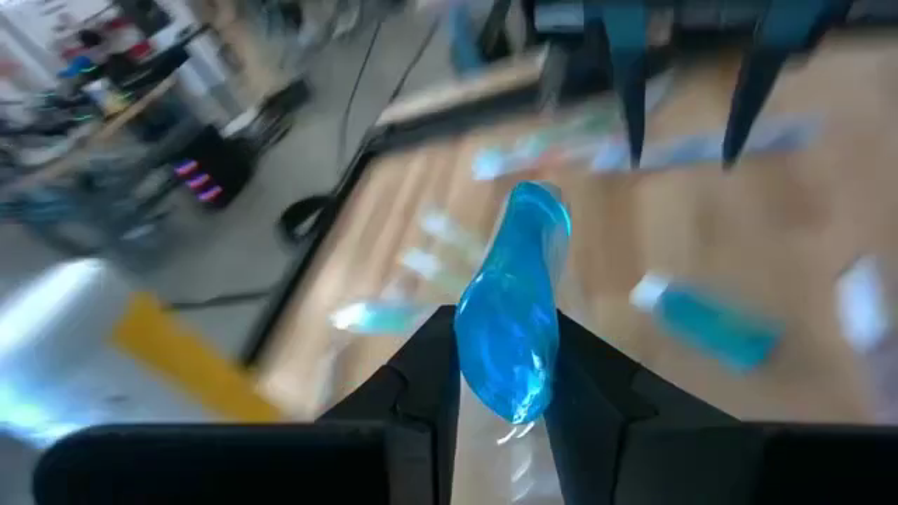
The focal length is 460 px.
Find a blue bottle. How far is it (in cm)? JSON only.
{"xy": [734, 335], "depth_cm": 30.4}
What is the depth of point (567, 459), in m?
0.081
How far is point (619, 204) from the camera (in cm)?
43.8
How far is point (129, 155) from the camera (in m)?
2.965
